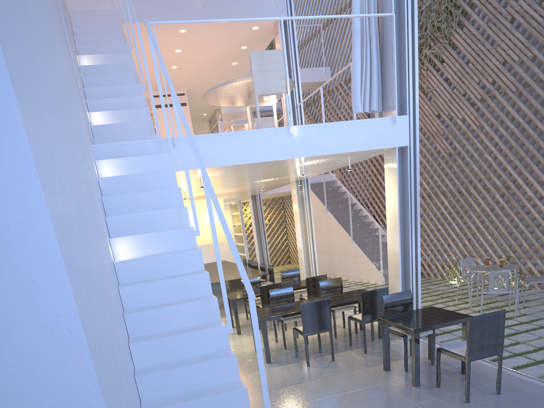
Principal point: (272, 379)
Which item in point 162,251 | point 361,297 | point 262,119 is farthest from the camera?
point 262,119

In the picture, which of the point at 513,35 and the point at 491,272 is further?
the point at 513,35

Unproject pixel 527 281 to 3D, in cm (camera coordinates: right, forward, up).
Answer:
(201, 344, 77)

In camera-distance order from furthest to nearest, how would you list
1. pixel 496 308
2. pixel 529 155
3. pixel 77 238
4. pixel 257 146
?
pixel 529 155 → pixel 496 308 → pixel 257 146 → pixel 77 238

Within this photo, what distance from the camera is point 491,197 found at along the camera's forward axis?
13.9 feet

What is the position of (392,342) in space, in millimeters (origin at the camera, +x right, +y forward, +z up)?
(842, 3060, 258)

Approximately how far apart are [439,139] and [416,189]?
2350 millimetres

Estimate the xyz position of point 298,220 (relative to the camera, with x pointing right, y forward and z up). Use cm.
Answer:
(27, 451, 164)

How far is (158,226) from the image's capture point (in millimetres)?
2008

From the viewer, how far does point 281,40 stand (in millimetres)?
3948

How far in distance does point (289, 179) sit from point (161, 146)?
207 centimetres

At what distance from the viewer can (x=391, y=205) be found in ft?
9.35

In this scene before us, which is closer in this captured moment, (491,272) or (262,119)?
(491,272)

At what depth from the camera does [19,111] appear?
1.96ft

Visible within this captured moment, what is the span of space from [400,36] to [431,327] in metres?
1.75

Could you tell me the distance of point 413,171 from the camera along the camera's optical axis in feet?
8.98

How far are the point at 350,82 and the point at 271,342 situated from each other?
435 centimetres

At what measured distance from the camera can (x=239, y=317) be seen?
4505 millimetres

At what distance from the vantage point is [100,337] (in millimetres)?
890

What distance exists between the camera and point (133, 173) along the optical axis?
2207 mm

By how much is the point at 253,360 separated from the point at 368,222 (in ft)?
11.9

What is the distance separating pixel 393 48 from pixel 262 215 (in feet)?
12.5
